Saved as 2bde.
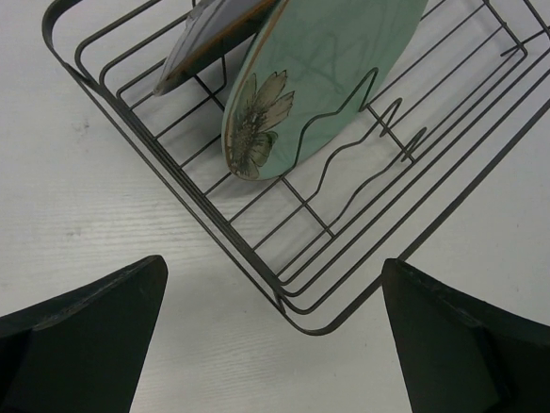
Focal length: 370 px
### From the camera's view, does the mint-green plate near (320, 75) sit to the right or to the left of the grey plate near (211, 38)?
Right

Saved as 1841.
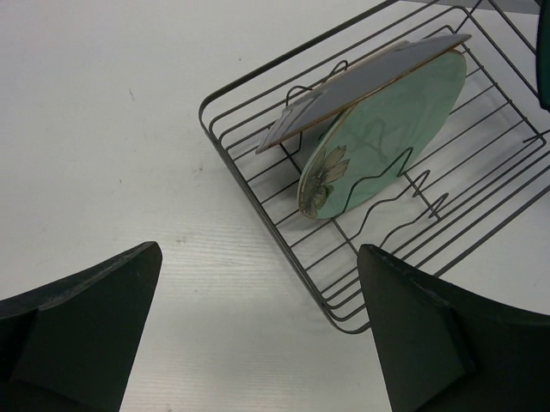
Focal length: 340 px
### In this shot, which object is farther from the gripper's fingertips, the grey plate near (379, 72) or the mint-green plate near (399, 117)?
The mint-green plate

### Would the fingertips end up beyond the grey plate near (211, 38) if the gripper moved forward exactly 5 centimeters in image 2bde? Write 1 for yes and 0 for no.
0

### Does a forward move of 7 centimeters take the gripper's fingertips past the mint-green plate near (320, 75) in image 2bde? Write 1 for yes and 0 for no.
0

